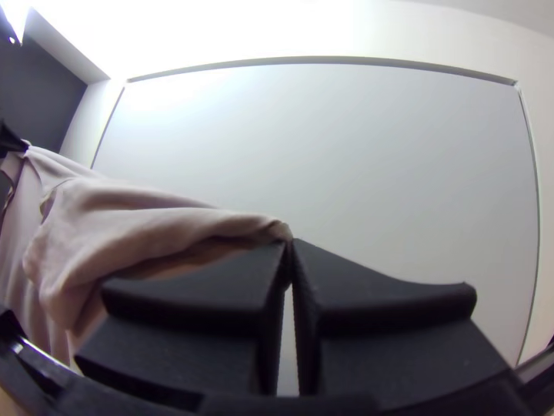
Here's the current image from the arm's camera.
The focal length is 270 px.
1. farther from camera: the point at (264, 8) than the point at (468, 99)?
Yes
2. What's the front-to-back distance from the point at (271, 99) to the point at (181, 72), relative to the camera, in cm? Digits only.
15.5
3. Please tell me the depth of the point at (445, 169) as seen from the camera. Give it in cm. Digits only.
65.5
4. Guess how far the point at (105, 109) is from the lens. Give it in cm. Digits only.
111.7
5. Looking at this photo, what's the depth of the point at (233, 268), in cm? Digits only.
6.8
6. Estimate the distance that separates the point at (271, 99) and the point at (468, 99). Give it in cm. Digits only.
69.4
